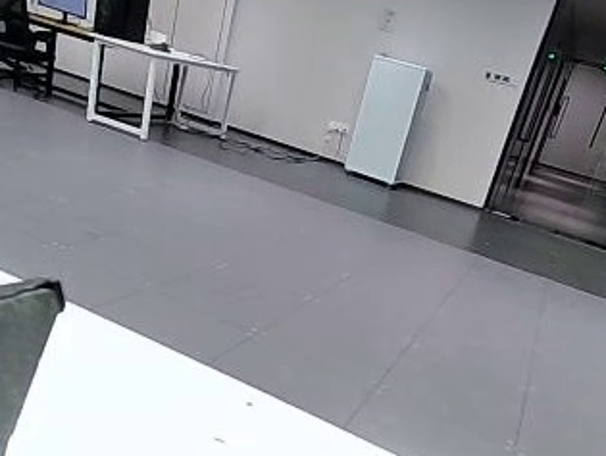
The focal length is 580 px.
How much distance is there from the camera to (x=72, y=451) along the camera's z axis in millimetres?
355

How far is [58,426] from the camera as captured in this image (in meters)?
0.375

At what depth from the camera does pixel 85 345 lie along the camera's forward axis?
1.536 ft

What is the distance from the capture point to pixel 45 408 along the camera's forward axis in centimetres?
38.7

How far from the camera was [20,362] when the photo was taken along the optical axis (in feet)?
0.283

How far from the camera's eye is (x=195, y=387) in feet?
1.460

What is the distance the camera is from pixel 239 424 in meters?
0.411

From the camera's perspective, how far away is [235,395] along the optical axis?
444mm
